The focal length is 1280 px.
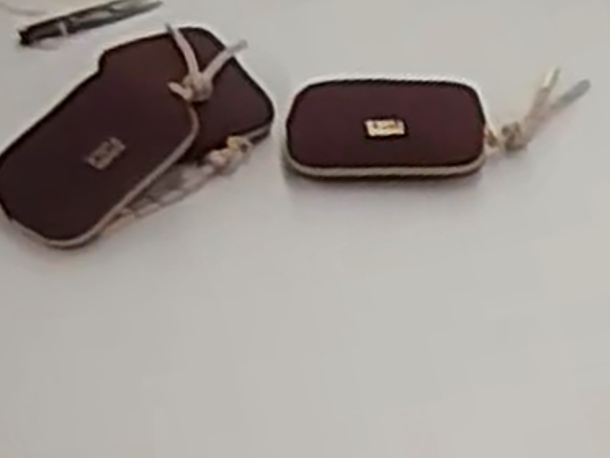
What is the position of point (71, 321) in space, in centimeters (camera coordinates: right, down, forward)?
(-13.2, 5.2, 71.7)

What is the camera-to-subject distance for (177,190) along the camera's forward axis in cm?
75.9

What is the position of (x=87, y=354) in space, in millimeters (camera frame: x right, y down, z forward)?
(-121, 69, 705)

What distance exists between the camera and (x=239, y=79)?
81.5 centimetres

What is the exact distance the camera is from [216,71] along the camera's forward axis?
80.8cm

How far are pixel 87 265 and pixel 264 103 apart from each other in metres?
0.157

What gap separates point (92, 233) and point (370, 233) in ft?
0.516

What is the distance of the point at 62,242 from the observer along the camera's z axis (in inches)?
28.52

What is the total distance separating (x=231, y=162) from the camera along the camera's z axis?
0.778m

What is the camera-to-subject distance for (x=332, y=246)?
2.410ft

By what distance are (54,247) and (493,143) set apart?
10.54 inches

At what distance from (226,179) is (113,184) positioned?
8.3 centimetres

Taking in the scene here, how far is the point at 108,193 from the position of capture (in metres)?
0.717

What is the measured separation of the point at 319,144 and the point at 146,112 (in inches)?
4.10

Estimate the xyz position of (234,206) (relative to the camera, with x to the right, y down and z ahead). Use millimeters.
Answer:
(-42, -13, 765)

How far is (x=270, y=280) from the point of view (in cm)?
72.2

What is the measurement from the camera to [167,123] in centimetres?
74.5

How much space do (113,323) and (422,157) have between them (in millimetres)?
204
